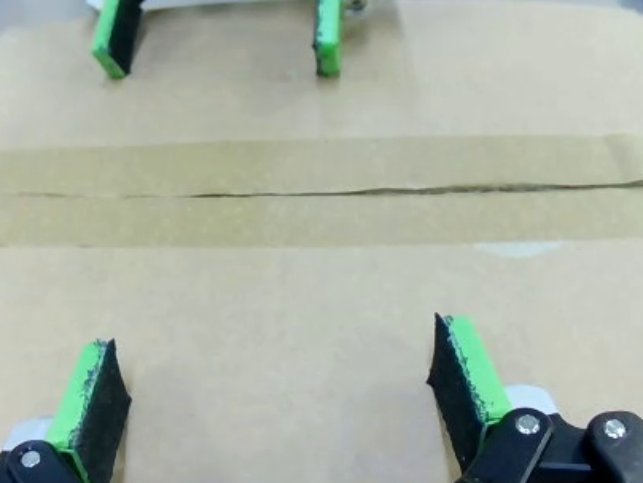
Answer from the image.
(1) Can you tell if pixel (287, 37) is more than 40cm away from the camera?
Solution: no
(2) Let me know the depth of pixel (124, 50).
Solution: Depth: 22.9cm.
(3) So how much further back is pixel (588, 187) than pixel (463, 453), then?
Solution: Approximately 7.4cm.
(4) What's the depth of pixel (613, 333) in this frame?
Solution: Depth: 15.7cm.
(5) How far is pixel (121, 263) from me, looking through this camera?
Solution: It's roughly 17.4cm from the lens.
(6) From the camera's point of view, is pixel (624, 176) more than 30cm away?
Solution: no
